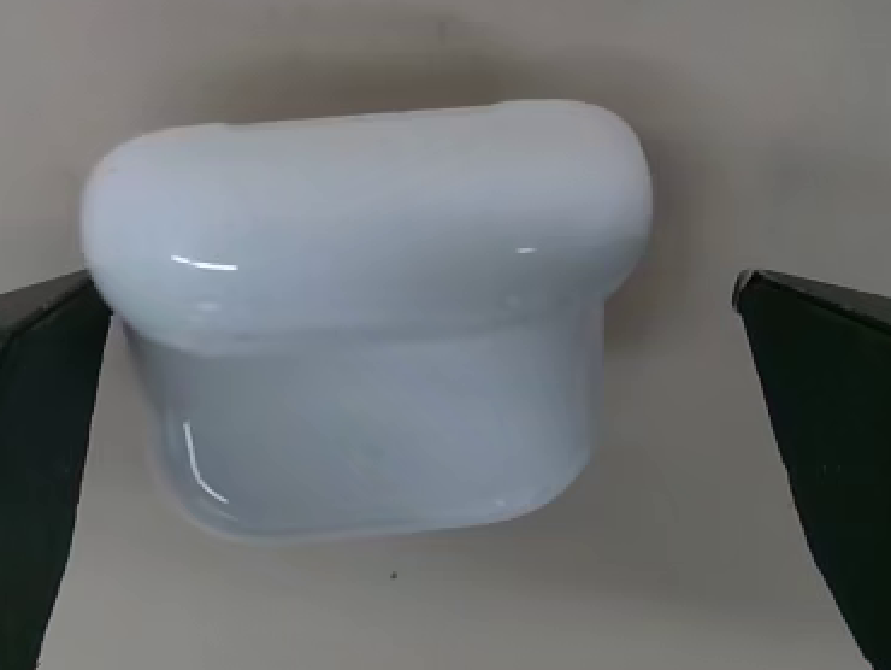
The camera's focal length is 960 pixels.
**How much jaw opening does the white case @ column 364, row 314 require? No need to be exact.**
around 45mm

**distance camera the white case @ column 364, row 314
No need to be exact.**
around 83mm

